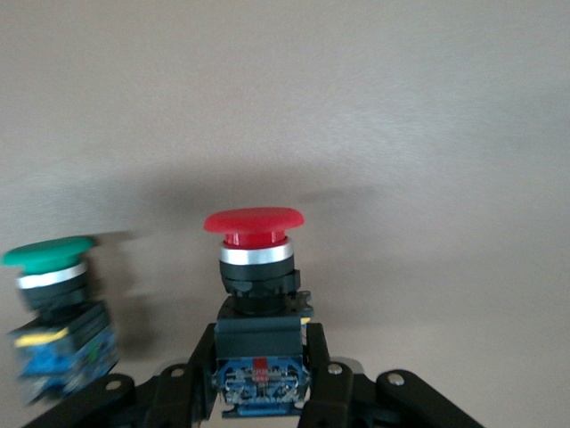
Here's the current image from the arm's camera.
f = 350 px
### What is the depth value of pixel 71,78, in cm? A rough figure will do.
About 18 cm from the camera.

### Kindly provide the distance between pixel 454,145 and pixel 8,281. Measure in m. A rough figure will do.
My estimate is 0.26 m.

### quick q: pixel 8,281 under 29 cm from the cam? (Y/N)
Y

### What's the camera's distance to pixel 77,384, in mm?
Approximately 174 mm.

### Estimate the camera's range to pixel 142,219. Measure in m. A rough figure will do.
Estimated at 0.19 m.

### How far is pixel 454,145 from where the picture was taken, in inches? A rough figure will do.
7 in, roughly.

